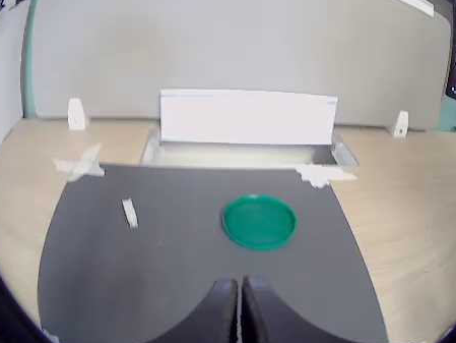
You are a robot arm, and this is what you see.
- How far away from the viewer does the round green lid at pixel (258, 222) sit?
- about 32.5 cm
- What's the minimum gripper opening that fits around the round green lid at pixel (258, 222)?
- about 8.5 cm
